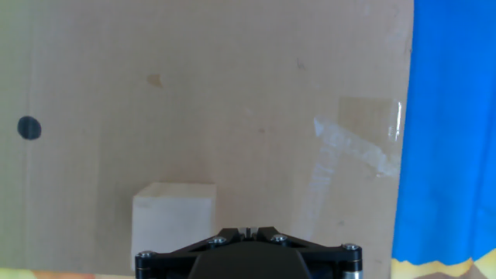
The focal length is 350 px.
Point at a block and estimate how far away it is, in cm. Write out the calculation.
Location: (173, 205)
Opposite edges: (132, 225), (214, 228)
Apparent size = √((214 - 132)² + (228 - 225)²) = 82 px
Physical size ≈ 6.3 cm
Distance from the camera = focal length × physical size / apparent size = 350 × 6.3 / 82 = 26.9 cm
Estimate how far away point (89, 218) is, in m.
0.33
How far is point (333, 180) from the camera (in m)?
0.34
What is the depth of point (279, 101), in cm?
33.2
